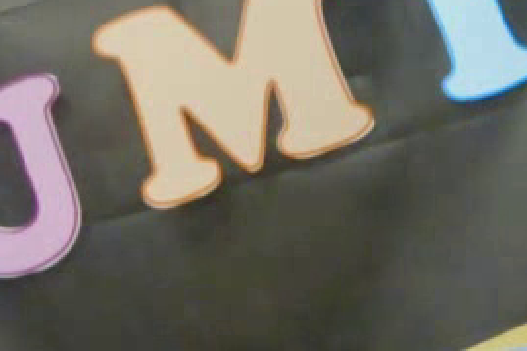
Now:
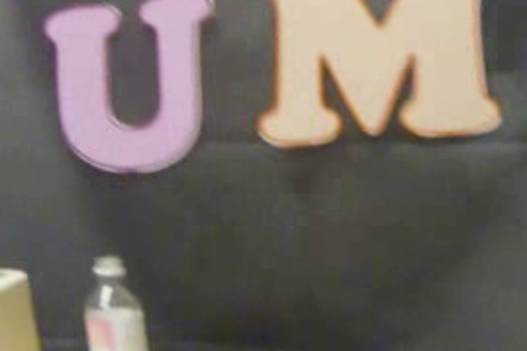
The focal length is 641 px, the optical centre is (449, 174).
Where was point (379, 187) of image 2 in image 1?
[276, 219]
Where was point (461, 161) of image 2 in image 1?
[348, 172]
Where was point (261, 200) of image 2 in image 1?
[166, 264]
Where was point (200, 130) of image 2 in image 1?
[84, 212]
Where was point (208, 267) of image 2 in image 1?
[137, 342]
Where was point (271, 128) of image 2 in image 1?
[153, 192]
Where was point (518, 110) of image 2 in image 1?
[388, 108]
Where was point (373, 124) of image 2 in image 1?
[252, 160]
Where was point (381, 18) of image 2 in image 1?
[229, 53]
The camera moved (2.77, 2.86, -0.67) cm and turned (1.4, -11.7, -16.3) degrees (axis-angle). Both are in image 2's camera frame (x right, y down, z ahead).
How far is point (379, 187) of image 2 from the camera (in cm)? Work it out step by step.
Match in image 1: (276, 219)
Lens distortion: too large to triangulate
Depth ≈ 99.9 cm
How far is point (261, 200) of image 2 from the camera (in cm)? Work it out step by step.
Match in image 1: (166, 264)
Lens distortion: too large to triangulate
Depth ≈ 97.2 cm
